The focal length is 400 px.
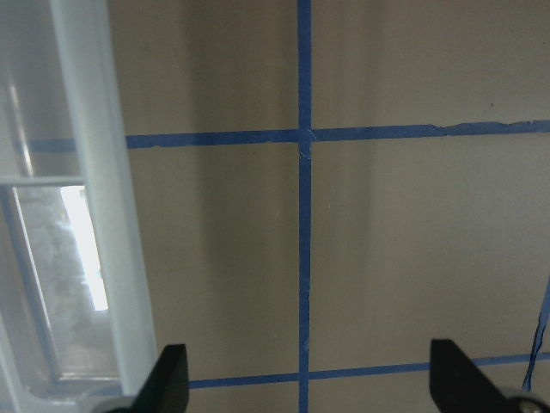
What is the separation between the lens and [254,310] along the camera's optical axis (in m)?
0.363

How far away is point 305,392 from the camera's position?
402 millimetres

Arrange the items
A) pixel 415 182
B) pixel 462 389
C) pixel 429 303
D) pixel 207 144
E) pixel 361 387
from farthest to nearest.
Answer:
pixel 361 387
pixel 429 303
pixel 415 182
pixel 207 144
pixel 462 389

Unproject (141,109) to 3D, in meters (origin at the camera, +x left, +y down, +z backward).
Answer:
(0.103, -0.070, -0.295)

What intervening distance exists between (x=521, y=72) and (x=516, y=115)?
0.109 feet

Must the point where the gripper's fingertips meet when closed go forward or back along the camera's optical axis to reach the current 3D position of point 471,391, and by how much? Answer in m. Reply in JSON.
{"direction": "back", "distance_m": 0.045}

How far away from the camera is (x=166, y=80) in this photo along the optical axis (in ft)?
0.950

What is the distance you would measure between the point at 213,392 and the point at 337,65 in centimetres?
32.5

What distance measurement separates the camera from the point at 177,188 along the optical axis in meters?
0.319

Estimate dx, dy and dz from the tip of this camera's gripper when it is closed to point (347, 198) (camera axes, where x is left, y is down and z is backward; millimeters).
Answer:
(-46, -65, -173)

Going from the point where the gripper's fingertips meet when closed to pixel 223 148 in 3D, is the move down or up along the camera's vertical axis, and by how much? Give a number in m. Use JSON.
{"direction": "up", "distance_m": 0.103}

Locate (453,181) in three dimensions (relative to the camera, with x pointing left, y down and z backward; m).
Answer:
(-0.146, -0.019, -0.334)

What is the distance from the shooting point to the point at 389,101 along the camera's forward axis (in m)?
0.307

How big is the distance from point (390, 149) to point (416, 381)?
0.818ft

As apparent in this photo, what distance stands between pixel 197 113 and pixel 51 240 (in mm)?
161

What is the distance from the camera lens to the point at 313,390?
402 millimetres

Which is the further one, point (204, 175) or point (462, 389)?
point (204, 175)

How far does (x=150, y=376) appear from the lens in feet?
0.397

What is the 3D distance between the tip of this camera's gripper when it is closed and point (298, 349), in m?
0.238

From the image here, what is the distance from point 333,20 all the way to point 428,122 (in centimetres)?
10.8

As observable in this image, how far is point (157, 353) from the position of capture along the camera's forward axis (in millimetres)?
371

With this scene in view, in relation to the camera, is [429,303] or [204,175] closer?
[204,175]

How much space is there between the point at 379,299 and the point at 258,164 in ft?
0.563

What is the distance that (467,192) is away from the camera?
0.339 metres

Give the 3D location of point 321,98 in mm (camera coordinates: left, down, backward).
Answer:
(-32, -80, -302)

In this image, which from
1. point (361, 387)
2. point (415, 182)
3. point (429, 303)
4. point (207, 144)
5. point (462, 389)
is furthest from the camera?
point (361, 387)
